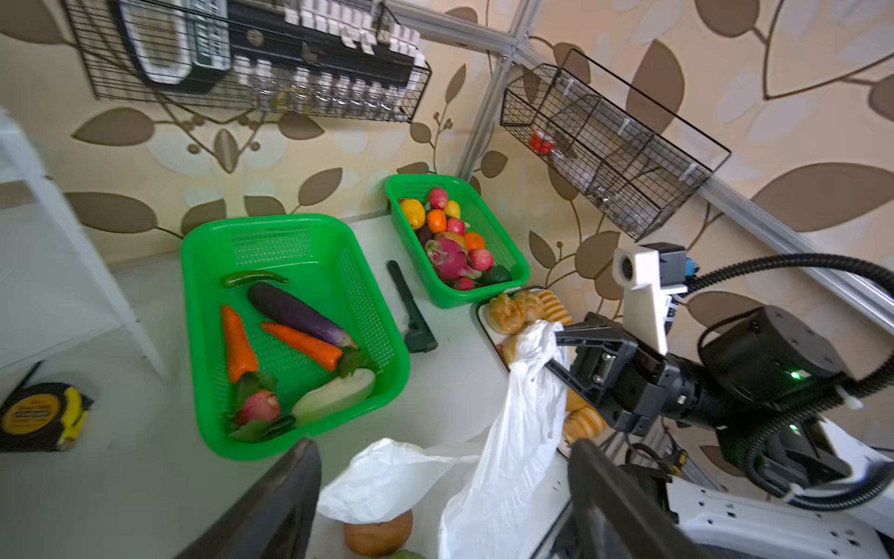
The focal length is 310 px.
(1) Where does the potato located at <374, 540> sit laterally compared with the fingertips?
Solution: That's 8.5 cm to the left.
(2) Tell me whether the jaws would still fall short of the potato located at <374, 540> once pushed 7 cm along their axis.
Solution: yes
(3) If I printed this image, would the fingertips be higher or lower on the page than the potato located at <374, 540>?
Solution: The fingertips are higher in the image.
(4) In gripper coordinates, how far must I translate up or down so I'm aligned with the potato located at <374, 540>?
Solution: Go 34.7 cm down.
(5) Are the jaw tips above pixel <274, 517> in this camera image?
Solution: Yes.
